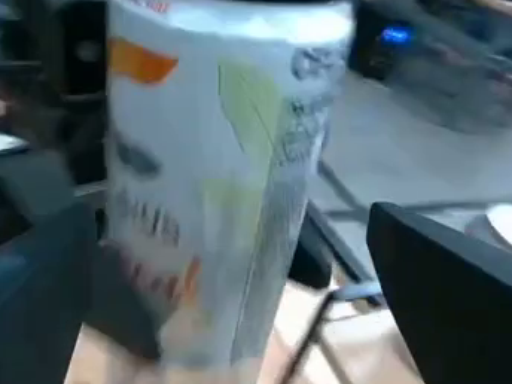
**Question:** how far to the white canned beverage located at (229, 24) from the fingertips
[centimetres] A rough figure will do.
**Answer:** It measures 5 cm.

